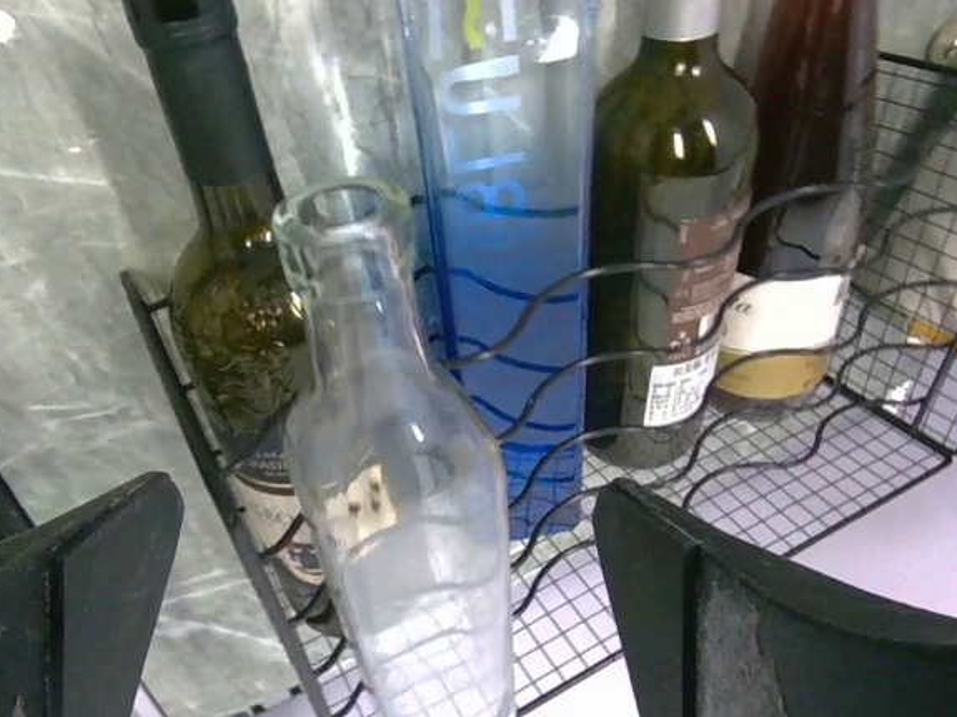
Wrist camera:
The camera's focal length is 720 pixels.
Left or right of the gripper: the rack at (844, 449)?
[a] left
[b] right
[b]
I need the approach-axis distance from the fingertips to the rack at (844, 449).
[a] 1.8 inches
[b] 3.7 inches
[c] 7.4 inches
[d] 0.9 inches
[c]
